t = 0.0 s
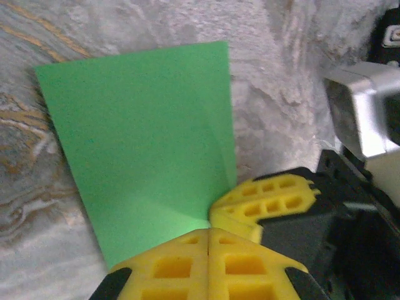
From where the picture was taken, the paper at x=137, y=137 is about 11.1 cm away.
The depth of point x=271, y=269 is 6.3 cm.
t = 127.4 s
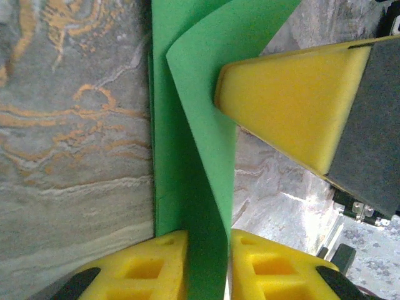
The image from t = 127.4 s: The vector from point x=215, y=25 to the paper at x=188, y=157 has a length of 4.3 cm.
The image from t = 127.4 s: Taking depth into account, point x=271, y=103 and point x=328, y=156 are 2.2 cm apart.
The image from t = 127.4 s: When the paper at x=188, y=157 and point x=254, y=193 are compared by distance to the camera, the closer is the paper at x=188, y=157.
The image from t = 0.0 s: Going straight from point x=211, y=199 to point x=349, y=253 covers 8.3 cm.
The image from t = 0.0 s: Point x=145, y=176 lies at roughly 11.9 cm from the camera.
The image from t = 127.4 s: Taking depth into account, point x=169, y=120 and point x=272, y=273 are 5.5 cm apart.
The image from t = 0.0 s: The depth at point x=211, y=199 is 16.0 cm.
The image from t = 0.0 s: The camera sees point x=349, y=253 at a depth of 13.3 cm.
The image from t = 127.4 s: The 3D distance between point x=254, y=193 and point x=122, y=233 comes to 8.8 cm.
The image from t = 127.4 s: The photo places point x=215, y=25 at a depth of 7.5 cm.
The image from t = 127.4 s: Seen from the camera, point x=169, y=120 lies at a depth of 7.3 cm.
